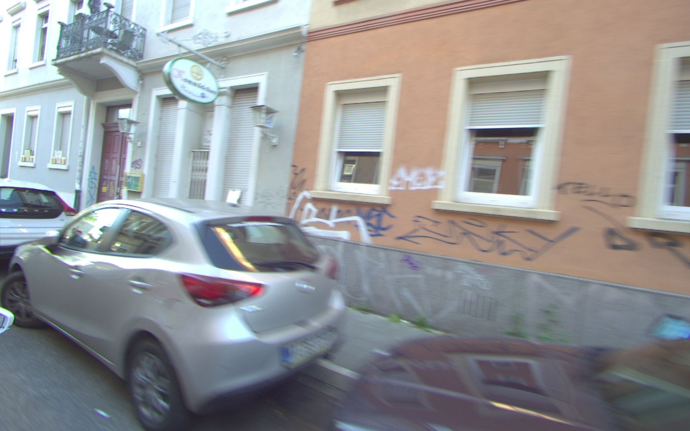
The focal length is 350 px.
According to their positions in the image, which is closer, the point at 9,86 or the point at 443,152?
the point at 443,152

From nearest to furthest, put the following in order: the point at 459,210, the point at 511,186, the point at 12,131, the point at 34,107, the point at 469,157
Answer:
the point at 459,210, the point at 469,157, the point at 511,186, the point at 34,107, the point at 12,131

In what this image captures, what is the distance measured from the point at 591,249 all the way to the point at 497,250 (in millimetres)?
1033

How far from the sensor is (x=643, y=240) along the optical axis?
3945 millimetres

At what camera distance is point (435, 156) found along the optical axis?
16.9 ft

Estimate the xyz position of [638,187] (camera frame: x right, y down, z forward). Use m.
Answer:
(3.29, -0.41, 3.99)

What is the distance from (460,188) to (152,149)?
7.77 meters

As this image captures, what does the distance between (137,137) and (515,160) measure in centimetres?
977

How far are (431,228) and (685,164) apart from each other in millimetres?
6670

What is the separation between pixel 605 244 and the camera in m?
4.11

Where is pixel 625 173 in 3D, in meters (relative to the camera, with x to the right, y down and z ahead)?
(3.18, -0.57, 4.04)

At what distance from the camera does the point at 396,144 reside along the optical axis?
549cm

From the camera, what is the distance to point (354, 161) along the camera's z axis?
25.0 ft

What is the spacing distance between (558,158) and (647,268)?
1.51 m

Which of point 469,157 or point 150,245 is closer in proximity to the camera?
point 150,245

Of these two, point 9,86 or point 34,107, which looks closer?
point 34,107

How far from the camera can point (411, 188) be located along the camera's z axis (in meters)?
5.32

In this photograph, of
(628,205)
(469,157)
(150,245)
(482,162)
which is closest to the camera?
(150,245)

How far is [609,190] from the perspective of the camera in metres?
4.13

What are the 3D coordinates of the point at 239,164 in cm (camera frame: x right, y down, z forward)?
(-227, -124, 753)

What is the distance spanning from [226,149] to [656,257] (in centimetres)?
740

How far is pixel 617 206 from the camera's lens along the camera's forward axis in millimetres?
4069

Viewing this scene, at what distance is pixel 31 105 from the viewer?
13.0 metres
